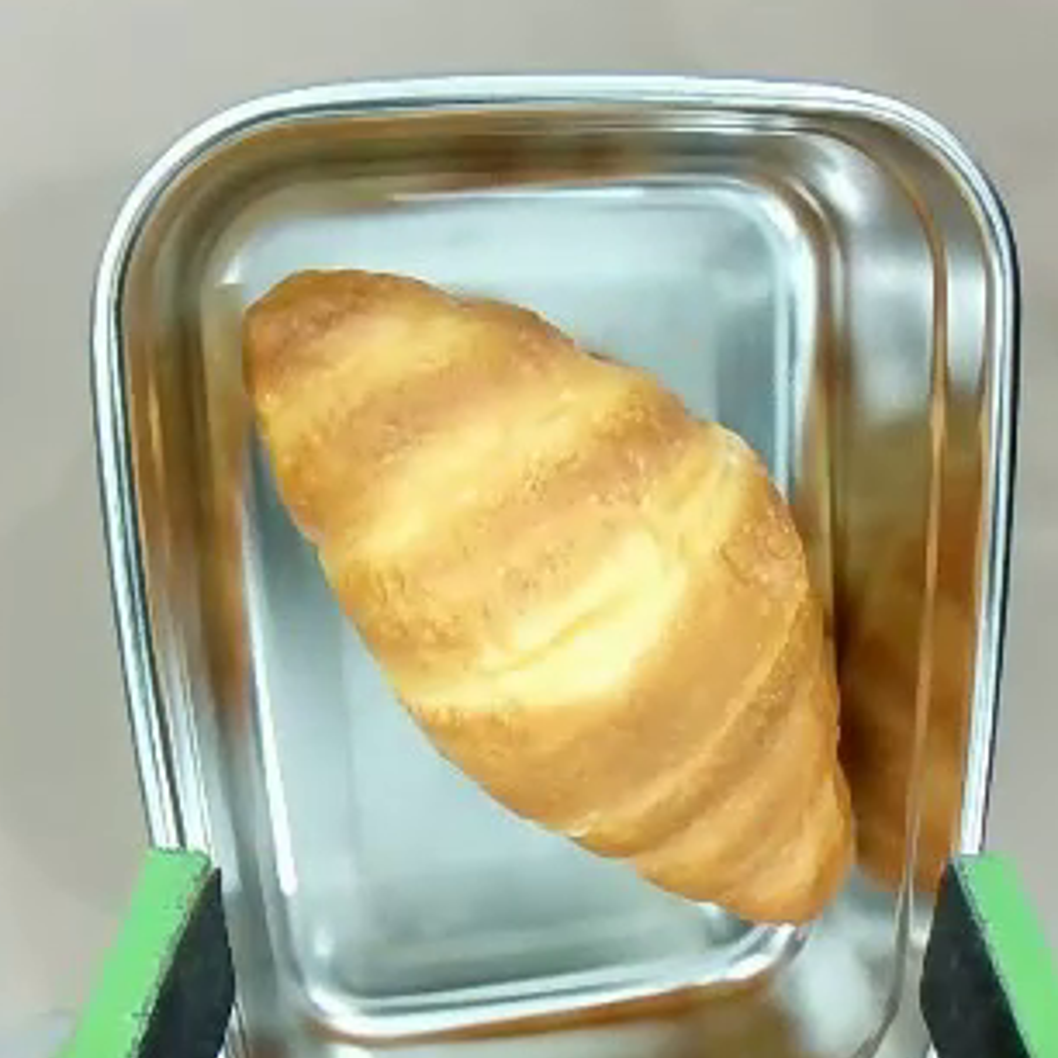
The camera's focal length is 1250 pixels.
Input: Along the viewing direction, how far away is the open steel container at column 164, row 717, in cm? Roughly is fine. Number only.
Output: 17
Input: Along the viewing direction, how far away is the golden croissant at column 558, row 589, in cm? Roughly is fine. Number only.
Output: 18
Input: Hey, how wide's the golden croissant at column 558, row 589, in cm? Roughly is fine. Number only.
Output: 6
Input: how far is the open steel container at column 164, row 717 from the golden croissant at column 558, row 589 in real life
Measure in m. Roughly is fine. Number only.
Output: 0.06
